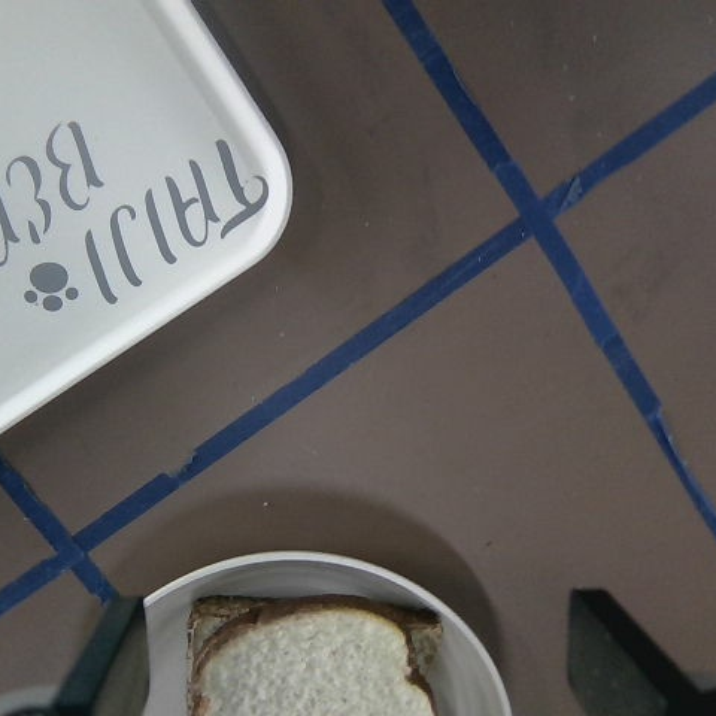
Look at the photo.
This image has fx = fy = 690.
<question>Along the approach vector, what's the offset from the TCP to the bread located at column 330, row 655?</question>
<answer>5 in</answer>
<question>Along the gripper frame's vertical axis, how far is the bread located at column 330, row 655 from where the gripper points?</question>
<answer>down: 3 in</answer>
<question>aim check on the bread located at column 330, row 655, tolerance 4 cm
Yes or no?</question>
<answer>no</answer>
